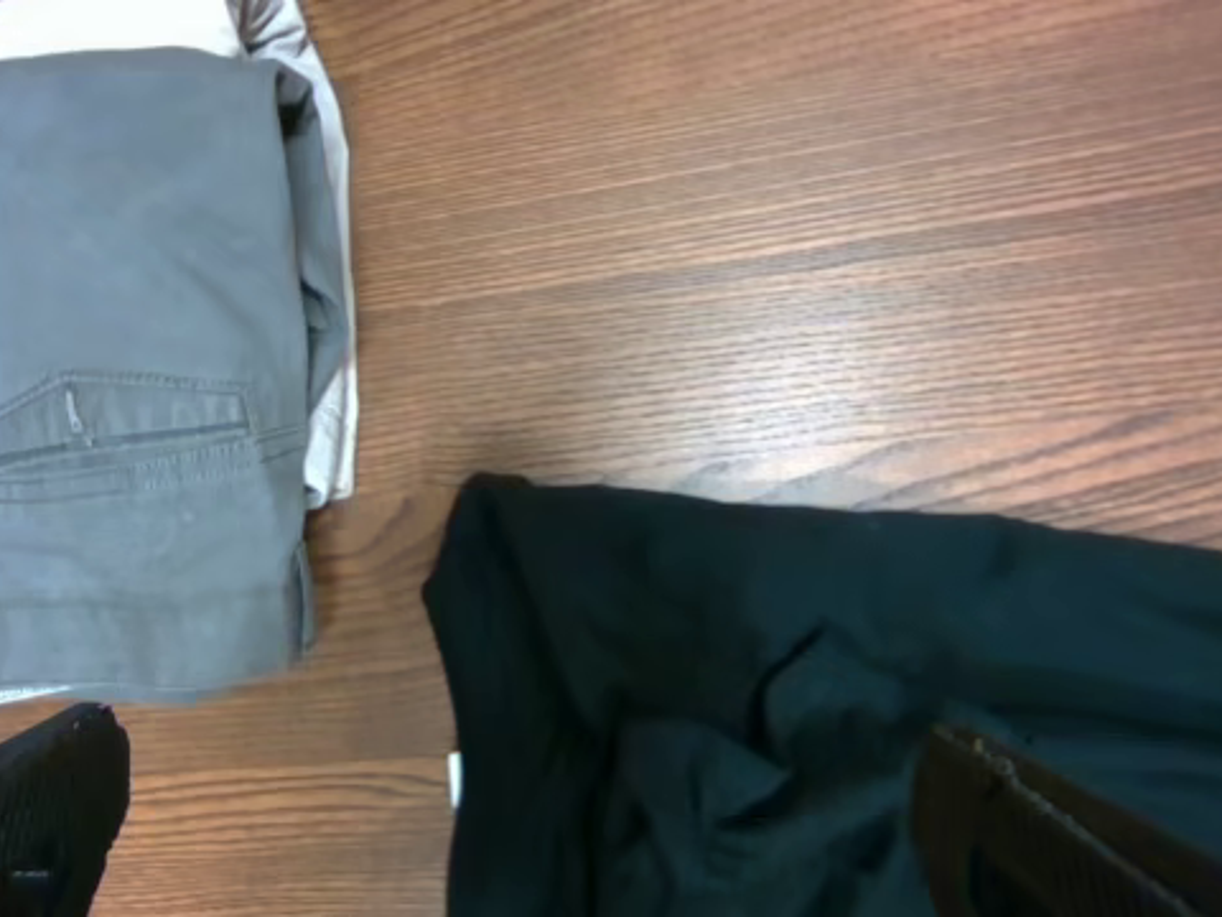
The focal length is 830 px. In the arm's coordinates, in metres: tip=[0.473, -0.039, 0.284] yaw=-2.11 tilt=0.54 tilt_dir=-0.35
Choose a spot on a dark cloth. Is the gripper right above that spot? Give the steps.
Dark cloth: pixel (711, 653)
Spot straight below the gripper: (589, 580)
Offset right in the image ≈ 0.054 m
Offset up in the image ≈ -0.030 m
Image right, in the arm's axes = (cos(yaw), sin(yaw)) = (cos(-2.11), sin(-2.11)) = (-0.513, -0.858)
Image up, in the arm's axes = (-sin(yaw), cos(yaw)) = (0.858, -0.513)
Move = offset right · image right + offset up · image up = 0.054 · (-0.513, -0.858) + (-0.030) · (0.858, -0.513) = (-0.053, -0.031) m
Target = tip + move = (0.473, -0.039) + (-0.053, -0.031) = (0.420, -0.070) m
Length of the move = √((-0.053)² + (-0.031)²) = 0.061 m
Lined up (within 0.02 m)? 0.061 ≥ 0.02, so no
